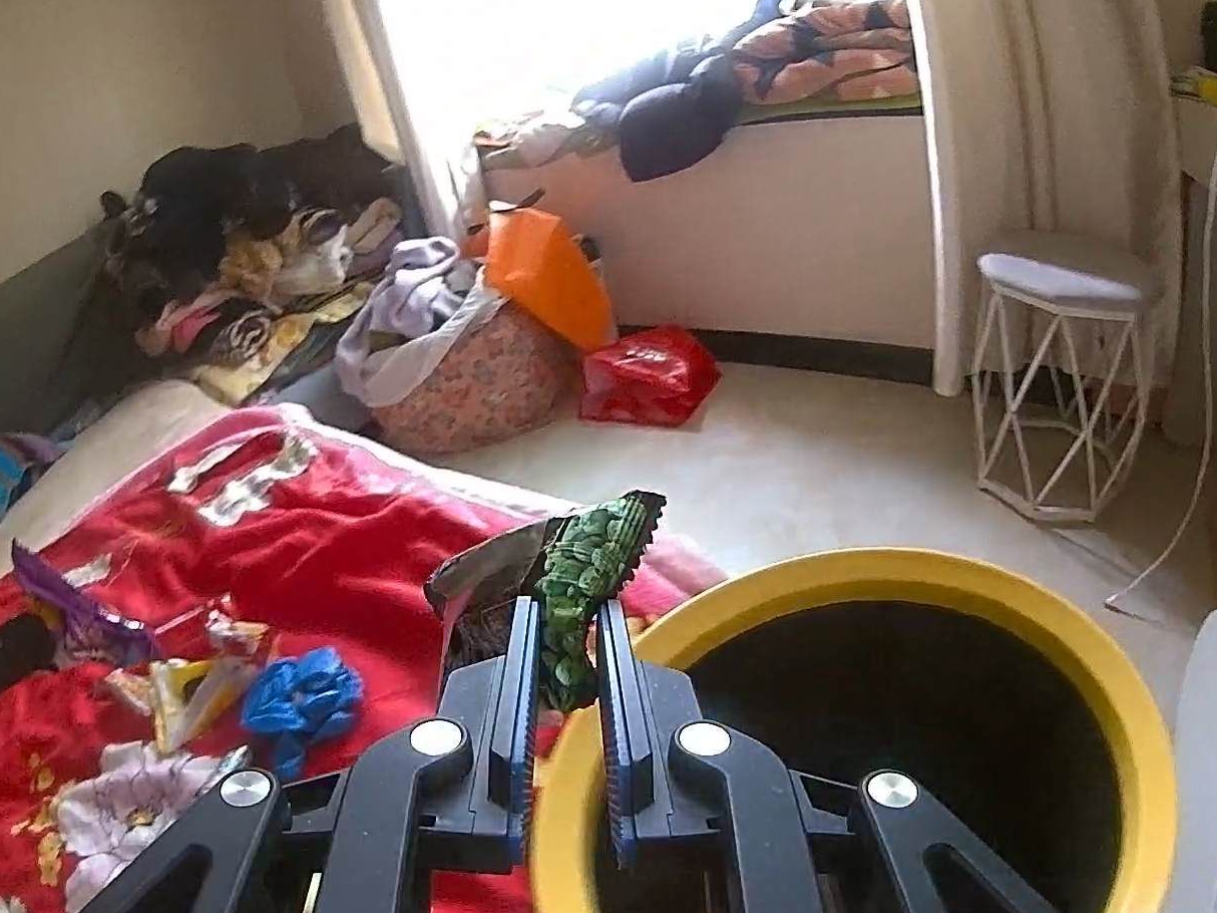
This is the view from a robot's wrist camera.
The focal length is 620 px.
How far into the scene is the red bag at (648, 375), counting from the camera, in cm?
Approximately 151.4 centimetres.
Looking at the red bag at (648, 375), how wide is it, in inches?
Approximately 14.3 inches.
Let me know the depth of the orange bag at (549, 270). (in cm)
Approximately 153.3 centimetres.
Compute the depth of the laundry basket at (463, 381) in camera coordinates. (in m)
Approximately 1.543 metres.
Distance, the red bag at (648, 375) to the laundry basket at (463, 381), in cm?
Approximately 46.5 centimetres.
